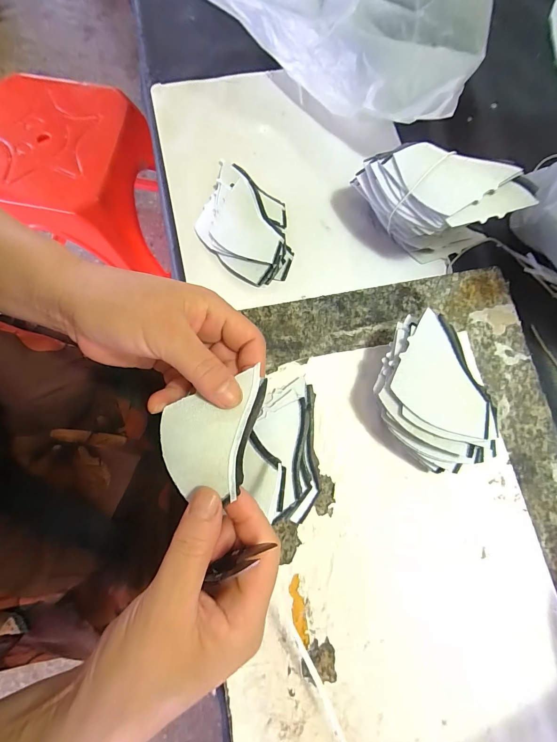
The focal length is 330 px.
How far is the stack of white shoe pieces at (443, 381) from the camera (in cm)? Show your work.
Edge pixels: (407, 316), (477, 464)
Physical size ~ 12.6 cm
Apparent size = sqrt((477 - 407)**2 + (464 - 316)**2) = 164 px
Depth = focal length * physical size / apparent size = 330 * 12.6 / 164 = 25.4 cm
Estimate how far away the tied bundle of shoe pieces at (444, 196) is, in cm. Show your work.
Edge pixels: (398, 245), (521, 168)
Physical size ~ 13.2 cm
Apparent size = sqrt((521 - 398)**2 + (245 - 168)**2) = 145 px
Depth = focal length * physical size / apparent size = 330 * 13.2 / 145 = 30.0 cm
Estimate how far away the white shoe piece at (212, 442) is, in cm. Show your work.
Edge pixels: (259, 364), (223, 504)
Physical size ~ 8.8 cm
Apparent size = sqrt((259 - 223)**2 + (504 - 364)**2) = 145 px
Depth = focal length * physical size / apparent size = 330 * 8.8 / 145 = 20.0 cm
